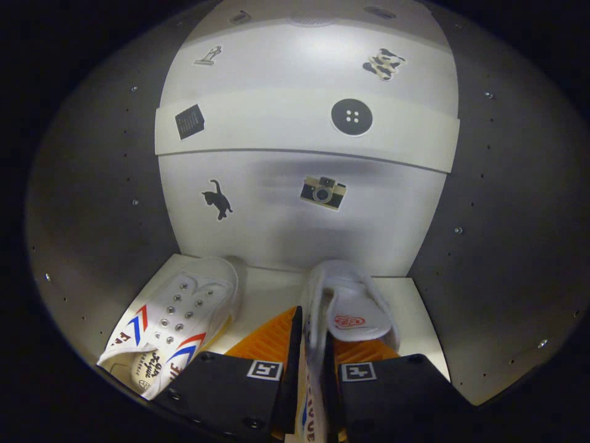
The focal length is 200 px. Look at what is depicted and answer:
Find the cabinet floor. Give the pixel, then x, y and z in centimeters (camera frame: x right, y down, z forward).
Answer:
[265, 295], at (-3.5, 9.4, 21.0)

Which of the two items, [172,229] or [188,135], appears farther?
[172,229]

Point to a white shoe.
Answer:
[351,308]

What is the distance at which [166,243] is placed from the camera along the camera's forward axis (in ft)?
0.805

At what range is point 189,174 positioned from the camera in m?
0.210

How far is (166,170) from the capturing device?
210 mm

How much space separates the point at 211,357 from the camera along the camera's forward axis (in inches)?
2.60

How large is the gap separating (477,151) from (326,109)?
0.488 ft

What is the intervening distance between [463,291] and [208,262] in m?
0.274

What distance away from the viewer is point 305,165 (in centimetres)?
18.9

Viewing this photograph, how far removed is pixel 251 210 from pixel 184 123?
14.5 centimetres

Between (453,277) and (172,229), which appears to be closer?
(453,277)

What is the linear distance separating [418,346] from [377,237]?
0.148 meters

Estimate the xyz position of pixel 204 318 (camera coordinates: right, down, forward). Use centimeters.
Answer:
(-7.7, 8.9, 13.6)

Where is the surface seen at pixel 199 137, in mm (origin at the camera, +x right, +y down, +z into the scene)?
(-108, -105, 187)

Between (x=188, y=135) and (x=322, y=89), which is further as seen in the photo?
(x=188, y=135)

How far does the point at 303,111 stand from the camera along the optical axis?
16.4cm

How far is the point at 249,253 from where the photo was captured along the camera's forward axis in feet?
0.828

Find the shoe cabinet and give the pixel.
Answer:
(106, 203)

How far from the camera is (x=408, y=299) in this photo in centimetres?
19.1
